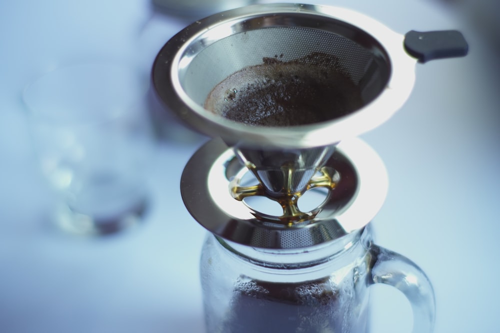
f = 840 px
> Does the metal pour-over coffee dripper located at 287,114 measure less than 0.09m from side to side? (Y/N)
N.
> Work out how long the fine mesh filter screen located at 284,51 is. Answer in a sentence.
It's about 0.093m long.
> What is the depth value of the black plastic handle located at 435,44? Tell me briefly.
Roughly 0.357m from the viewpoint.
